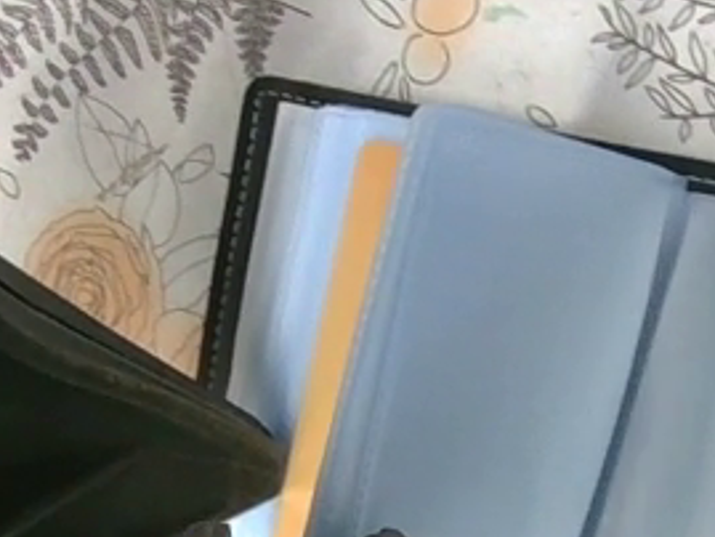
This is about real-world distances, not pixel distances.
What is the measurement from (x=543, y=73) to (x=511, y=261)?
0.059 m

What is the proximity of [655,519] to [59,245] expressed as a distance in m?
0.141

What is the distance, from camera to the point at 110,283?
0.810ft

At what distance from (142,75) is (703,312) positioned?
12.7 cm

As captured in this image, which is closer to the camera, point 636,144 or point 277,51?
point 636,144

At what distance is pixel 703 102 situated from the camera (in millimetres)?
192

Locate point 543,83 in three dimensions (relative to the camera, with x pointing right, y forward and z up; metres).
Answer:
(0.032, 0.205, 0.031)

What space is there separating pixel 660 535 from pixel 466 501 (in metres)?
0.040

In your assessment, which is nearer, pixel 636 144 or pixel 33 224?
pixel 636 144

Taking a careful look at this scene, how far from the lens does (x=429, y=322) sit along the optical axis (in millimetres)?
150

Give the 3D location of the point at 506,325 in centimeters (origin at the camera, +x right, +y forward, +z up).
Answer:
(2.0, 15.8, -0.8)

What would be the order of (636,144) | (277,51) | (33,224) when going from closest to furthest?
(636,144) < (277,51) < (33,224)

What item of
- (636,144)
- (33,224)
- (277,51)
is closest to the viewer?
(636,144)

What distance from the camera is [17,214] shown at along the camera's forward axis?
0.261m

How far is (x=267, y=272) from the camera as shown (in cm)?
21.6

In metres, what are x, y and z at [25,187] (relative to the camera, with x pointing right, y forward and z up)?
(-0.075, 0.260, 0.018)

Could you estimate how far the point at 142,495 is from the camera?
19.0cm

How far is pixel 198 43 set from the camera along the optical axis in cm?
24.0

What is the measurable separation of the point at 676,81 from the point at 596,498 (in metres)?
0.069

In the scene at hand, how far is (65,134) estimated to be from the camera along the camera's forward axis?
255 mm

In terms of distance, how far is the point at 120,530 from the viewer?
19.1 centimetres

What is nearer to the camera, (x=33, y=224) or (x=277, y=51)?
(x=277, y=51)

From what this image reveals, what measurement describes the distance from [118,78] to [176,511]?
0.325ft
